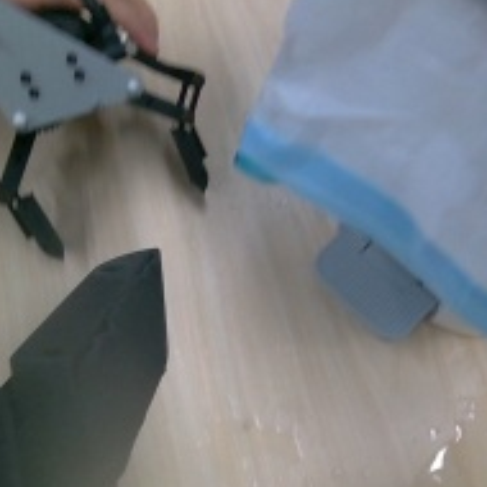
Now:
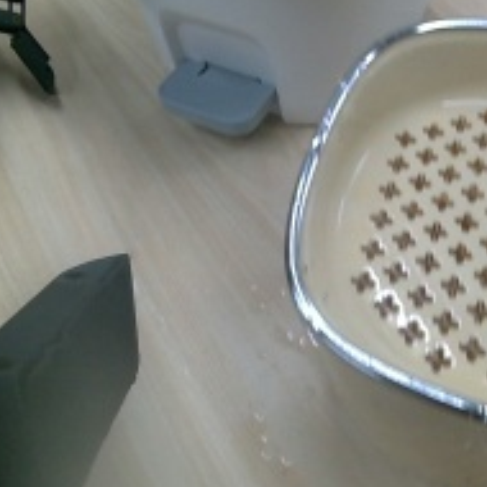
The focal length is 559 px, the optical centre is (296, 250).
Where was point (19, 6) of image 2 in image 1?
[191, 96]
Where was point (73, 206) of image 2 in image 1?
[197, 343]
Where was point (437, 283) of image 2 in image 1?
out of view
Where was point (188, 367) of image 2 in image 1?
out of view
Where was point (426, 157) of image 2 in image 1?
out of view
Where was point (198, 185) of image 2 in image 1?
[327, 363]
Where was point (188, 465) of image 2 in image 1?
out of view
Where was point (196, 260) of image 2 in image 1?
[307, 455]
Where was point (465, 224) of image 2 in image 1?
out of view
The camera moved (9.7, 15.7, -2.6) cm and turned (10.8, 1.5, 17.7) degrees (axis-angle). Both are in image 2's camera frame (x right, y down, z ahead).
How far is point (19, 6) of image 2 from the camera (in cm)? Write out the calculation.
In image 1: (191, 96)
Lens distortion: small
With the camera's turn undone = (191, 96) rotated by (-10.8, -1.5, -17.7) degrees = (154, 243)
Parallax in y = 243 - 6 = 237 px
Pixels from centre = 243 - 250 = -7 px
Depth = (focal length * move down - pixels from centre * move ahead) / parallax = (559 * 15.7 - (-7) * (-2.6)) / 237 = (8776.3 - 18.2) / 237 = 8758.1 / 237 = 37.0 cm
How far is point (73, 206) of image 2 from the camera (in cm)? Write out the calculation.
In image 1: (197, 343)
Lens distortion: small
With the camera's turn undone = (197, 343) rotated by (-10.8, -1.5, -17.7) degrees = (228, 486)
Parallax in y = 486 - 206 = 280 px
Pixels from centre = 486 - 250 = 236 px
Depth = (focal length * move down - pixels from centre * move ahead) / parallax = (559 * 15.7 - 236 * (-2.6)) / 280 = (8776.3 - (-613.6)) / 280 = 9389.9 / 280 = 33.5 cm
